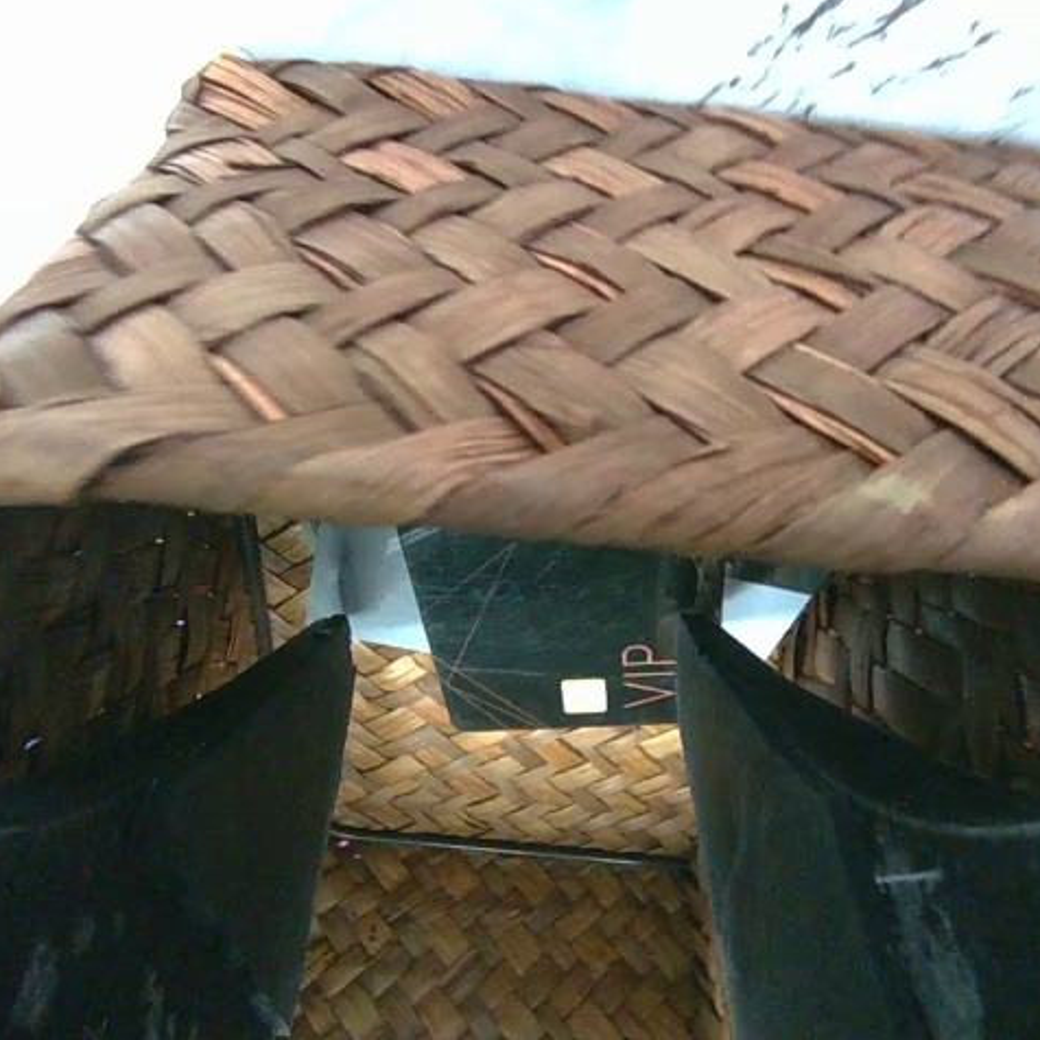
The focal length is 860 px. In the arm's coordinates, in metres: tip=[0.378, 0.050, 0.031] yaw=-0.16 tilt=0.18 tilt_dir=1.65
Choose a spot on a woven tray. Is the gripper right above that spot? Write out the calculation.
Woven tray: at (385, 296)
Where the gripper would land: (515, 589)
Offset right in the image ≈ -0.004 m
Offset up in the image ≈ 0.079 m
Image right, in the arm's axes = (cos(yaw), sin(yaw)) = (cos(-0.16), sin(-0.16)) = (0.987, -0.159)
Image up, in the arm's axes = (-sin(yaw), cos(yaw)) = (0.159, 0.987)
Move = offset right × image right + offset up × image up = -0.004 × (0.987, -0.159) + 0.079 × (0.159, 0.987) = (0.009, 0.079) m
Target = tip + move = (0.378, 0.050) + (0.009, 0.079) = (0.387, 0.129) m
Distance to move = √(0.009² + 0.079²) = 0.080 m
Lined up (within 0.02 m)? 0.080 ≥ 0.02, so no
